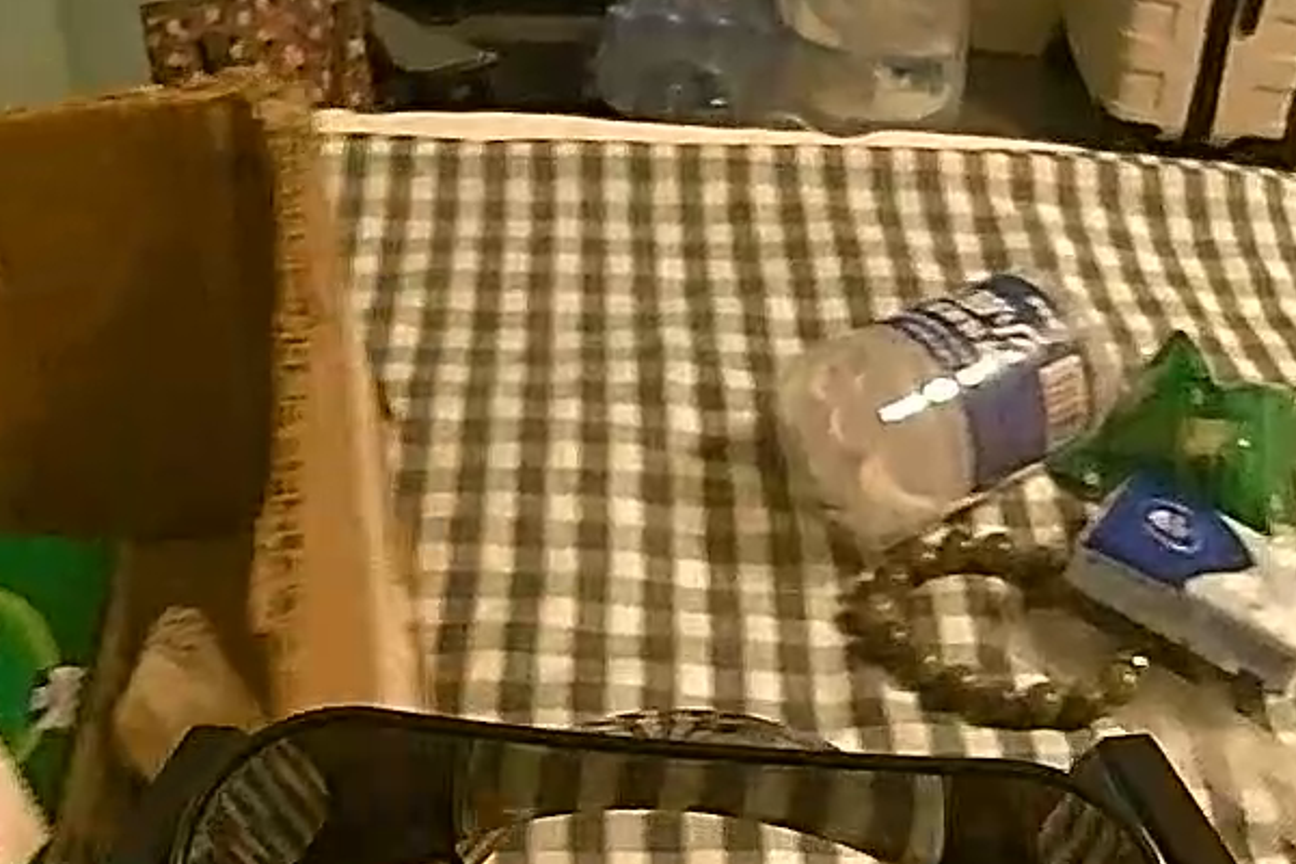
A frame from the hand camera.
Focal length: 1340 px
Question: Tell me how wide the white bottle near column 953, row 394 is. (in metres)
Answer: 0.057 metres.

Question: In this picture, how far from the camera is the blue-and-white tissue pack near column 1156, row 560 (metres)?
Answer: 0.345 metres.

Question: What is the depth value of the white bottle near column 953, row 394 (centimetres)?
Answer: 36.5 centimetres.

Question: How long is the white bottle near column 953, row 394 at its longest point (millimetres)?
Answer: 98 millimetres.

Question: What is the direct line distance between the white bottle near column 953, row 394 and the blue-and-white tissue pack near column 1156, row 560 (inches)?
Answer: 2.9 inches.

